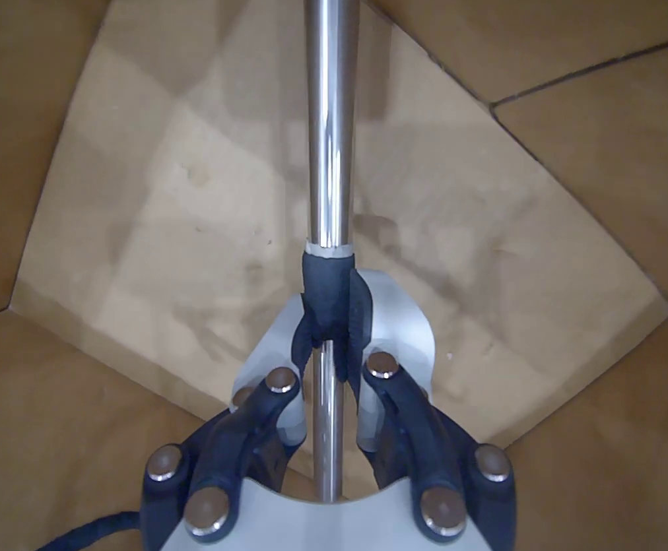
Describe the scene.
A robot gripper with dark jointed fingers and light grey parts is closed around a shiny metal rod wrapped in dark material where it is gripped. Beneath it is a flat tan sheet with faint smudges and shadows. Brown surfaces with dark seams surround the sheet.

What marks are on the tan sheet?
It has faint darker smudges and a few small specks.

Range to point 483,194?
138mm.

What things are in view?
A gripper, a shiny metal rod, a dark cable, a tan sheet and a brown surface with dark seams.

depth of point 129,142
138mm.

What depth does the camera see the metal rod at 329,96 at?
86mm.

